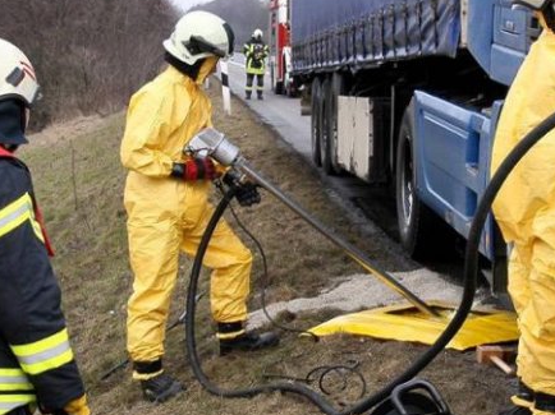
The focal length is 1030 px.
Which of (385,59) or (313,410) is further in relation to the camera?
(385,59)

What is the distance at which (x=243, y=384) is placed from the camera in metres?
5.50

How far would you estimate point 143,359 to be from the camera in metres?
5.54

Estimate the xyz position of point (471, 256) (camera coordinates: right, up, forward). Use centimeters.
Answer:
(69, -17, 363)

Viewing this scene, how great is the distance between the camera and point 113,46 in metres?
31.3

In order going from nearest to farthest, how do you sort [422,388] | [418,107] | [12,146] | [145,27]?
[12,146]
[422,388]
[418,107]
[145,27]

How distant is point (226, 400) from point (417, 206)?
297cm

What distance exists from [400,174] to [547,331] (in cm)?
462

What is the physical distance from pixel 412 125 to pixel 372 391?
10.5 feet

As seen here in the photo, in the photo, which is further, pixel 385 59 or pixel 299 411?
pixel 385 59

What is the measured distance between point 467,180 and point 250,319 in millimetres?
1865

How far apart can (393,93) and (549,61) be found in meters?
5.30

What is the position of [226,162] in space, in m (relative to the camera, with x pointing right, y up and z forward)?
(-0.27, 0.24, 5.43)

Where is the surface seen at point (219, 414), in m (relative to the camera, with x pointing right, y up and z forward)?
(-0.29, -1.03, 5.11)

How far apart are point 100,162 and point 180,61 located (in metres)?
10.9

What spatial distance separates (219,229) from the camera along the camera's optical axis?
581cm

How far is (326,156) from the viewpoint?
40.6 ft

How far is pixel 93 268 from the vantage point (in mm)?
10539

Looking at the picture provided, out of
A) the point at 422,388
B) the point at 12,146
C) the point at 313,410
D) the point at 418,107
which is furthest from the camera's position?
the point at 418,107

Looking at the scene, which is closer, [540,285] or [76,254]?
[540,285]

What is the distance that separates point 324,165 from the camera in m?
12.6

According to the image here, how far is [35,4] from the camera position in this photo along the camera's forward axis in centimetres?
3168

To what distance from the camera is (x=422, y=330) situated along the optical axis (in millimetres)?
5413
